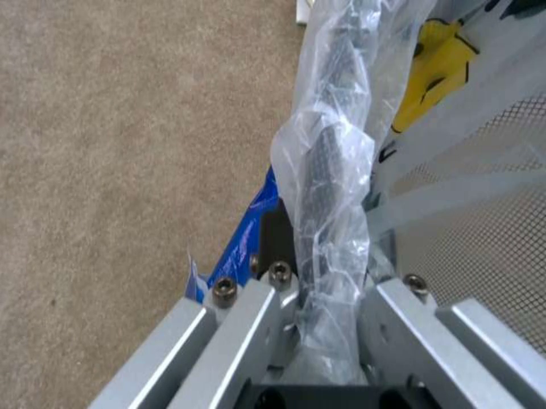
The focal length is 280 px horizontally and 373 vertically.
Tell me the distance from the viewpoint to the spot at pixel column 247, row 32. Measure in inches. Depth: 20.0 inches.
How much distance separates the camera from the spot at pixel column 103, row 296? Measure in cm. Maybe 36.6 centimeters.
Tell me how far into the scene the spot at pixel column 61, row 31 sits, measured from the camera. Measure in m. Maybe 0.445 meters.
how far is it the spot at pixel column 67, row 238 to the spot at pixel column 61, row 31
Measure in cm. They're about 26.3 centimeters apart.
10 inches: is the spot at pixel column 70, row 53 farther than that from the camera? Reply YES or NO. YES
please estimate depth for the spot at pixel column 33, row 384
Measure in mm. I'd say 333 millimeters.
